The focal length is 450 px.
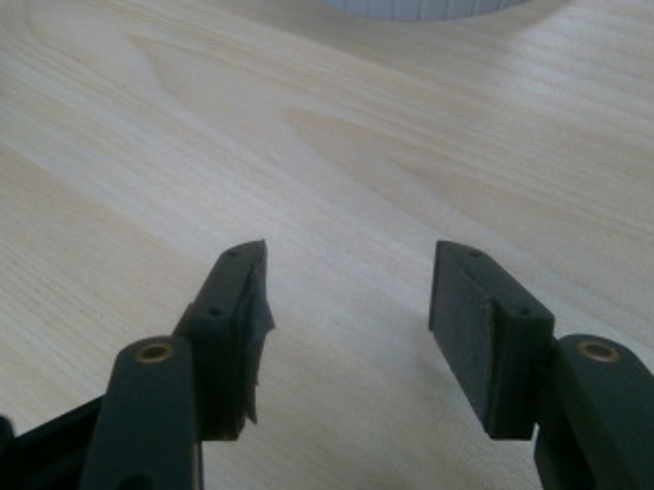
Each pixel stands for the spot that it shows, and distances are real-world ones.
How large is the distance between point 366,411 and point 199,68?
0.474ft

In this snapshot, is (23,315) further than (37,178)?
No

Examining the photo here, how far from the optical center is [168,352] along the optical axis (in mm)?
64

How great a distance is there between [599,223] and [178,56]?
167 millimetres

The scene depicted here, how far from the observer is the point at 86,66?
186 millimetres

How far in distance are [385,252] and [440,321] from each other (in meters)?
0.036

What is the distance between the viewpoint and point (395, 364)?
0.124m

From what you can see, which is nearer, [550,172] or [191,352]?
[191,352]

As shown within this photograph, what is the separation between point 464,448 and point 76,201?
0.494ft

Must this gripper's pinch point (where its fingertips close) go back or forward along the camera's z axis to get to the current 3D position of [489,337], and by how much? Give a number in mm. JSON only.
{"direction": "back", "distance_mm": 36}

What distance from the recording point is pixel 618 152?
142 millimetres

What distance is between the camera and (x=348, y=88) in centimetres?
16.4

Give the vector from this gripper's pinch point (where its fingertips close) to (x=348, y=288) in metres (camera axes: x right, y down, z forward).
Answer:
(0.002, 0.007, 0.021)

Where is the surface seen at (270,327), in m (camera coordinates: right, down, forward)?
(-0.017, 0.024, 0.130)

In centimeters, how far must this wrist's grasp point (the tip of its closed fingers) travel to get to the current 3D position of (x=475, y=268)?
3.5

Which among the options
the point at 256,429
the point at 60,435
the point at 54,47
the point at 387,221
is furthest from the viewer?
the point at 54,47

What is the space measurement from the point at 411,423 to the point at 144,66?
0.556ft

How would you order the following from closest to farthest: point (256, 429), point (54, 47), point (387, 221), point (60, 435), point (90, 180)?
point (60, 435), point (256, 429), point (387, 221), point (90, 180), point (54, 47)

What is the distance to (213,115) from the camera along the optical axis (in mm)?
167

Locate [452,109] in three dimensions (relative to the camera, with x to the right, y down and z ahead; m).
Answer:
(0.043, -0.047, 0.155)

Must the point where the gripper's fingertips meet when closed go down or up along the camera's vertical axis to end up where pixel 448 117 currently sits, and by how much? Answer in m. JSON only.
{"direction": "up", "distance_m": 0.051}

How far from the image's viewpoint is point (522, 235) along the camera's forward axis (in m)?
0.134

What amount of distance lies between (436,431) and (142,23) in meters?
0.199

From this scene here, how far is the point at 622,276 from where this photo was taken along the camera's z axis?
0.415 ft

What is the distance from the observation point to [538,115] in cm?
15.0

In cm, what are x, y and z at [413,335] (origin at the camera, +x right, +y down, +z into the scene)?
(2.4, 2.6, 12.6)

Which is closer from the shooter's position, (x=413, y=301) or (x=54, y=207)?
(x=413, y=301)
